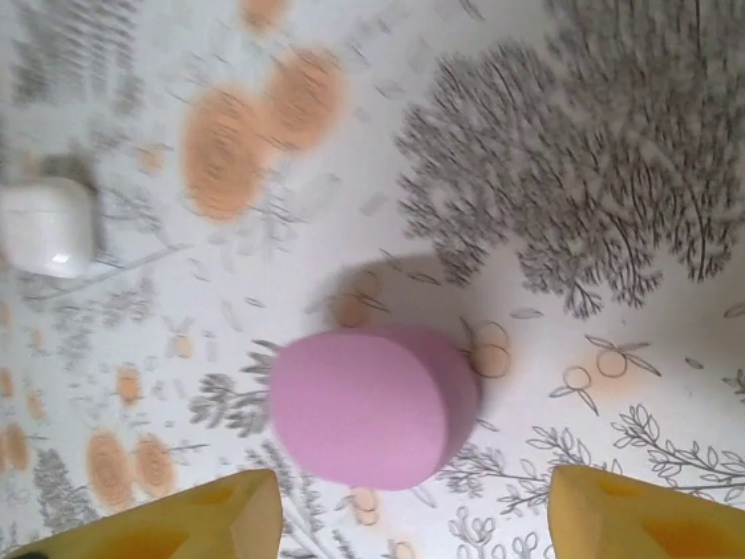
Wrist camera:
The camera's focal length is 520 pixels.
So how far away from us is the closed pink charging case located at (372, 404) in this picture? 0.128m
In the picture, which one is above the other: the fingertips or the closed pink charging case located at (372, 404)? the closed pink charging case located at (372, 404)
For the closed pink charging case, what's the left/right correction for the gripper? 0.010m left
